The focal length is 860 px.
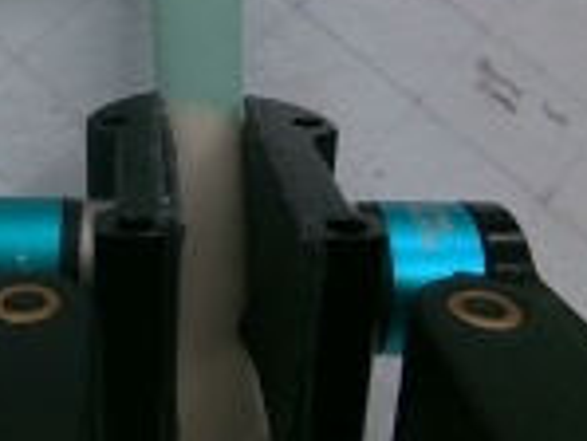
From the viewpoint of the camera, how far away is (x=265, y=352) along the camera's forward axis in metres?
0.087

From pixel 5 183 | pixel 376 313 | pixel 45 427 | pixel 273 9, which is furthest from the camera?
pixel 273 9

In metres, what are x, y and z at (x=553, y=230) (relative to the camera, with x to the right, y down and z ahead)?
(0.036, 0.001, 0.133)

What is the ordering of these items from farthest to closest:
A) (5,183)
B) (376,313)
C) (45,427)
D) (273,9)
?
(273,9), (5,183), (376,313), (45,427)

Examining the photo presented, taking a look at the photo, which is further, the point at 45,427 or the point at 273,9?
the point at 273,9

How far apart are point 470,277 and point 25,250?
0.038 metres

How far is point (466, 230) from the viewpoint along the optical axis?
8.2 cm

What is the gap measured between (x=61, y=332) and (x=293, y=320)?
0.075ft

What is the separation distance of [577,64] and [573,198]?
0.079ft

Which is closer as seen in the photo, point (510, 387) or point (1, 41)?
point (510, 387)

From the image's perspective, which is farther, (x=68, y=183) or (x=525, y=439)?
(x=68, y=183)

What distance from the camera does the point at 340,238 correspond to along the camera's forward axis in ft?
0.241

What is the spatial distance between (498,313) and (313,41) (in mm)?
70

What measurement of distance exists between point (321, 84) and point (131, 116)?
0.160 feet

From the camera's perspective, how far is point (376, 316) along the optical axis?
0.077m

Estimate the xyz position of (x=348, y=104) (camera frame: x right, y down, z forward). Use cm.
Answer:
(0.8, -1.8, 13.2)

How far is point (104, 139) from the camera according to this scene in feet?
0.282

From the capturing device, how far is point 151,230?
0.239ft

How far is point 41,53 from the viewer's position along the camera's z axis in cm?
12.1

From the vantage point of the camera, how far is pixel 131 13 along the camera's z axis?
128 mm

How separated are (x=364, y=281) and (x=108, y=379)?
2.3cm

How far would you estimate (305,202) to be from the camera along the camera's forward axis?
0.260 feet

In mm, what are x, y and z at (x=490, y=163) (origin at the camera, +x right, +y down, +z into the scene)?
(28, -9, 135)
